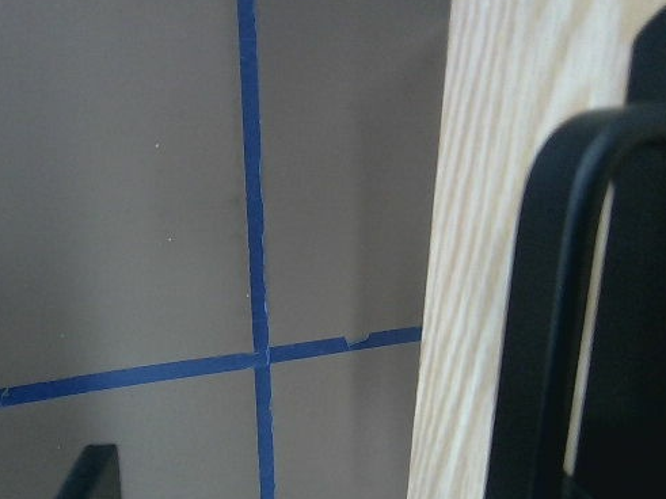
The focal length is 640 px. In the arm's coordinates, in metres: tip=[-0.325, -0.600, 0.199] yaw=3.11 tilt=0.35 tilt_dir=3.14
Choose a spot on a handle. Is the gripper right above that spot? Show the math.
Handle: at (545, 391)
Going straight down, the gripper lands at: (169, 312)
Gap right in the picture ≈ 0.026 m
Gap up in the picture ≈ 0.030 m (measured in the arm's xy plane; from this camera angle, the point appears below the landing spot)
Picture right, in the arm's axes = (cos(yaw), sin(yaw)) = (cos(3.11), sin(3.11)) = (-1.000, 0.032)
Picture up, in the arm's axes = (-sin(yaw), cos(yaw)) = (-0.032, -1.000)
Move = gap right * picture right + gap up * picture up = 0.026 * (-1.000, 0.032) + 0.030 * (-0.032, -1.000) = (-0.027, -0.029) m
Target = tip + move = (-0.325, -0.600) + (-0.027, -0.029) = (-0.352, -0.629) m
Distance to move = sqrt((-0.027)^2 + (-0.029)^2) = 0.040 m
Lined up (within 0.02 m)? 0.040 >= 0.02, so no
